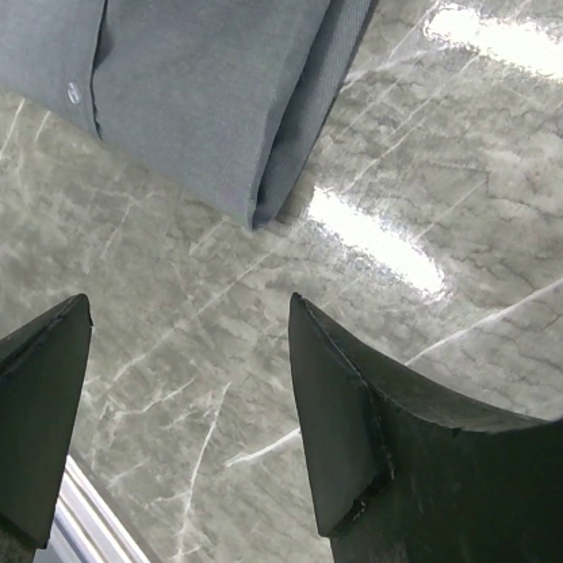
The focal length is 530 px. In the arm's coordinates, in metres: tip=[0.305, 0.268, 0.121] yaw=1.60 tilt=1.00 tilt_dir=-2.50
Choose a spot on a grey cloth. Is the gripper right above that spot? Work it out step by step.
Grey cloth: at (190, 42)
Where the gripper would land: (361, 265)
Offset right in the picture ~ -0.074 m
Offset up in the picture ~ 0.099 m
Picture right, in the arm's axes = (cos(yaw), sin(yaw)) = (cos(1.60), sin(1.60)) = (-0.029, 1.000)
Picture up, in the arm's axes = (-sin(yaw), cos(yaw)) = (-1.000, -0.029)
Move = offset right * picture right + offset up * picture up = -0.074 * (-0.029, 1.000) + 0.099 * (-1.000, -0.029) = (-0.097, -0.077) m
Target = tip + move = (0.305, 0.268) + (-0.097, -0.077) = (0.208, 0.191) m
Length of the move = sqrt((-0.097)**2 + (-0.077)**2) = 0.124 m
Lined up (within 0.02 m)? 0.124 >= 0.02, so no
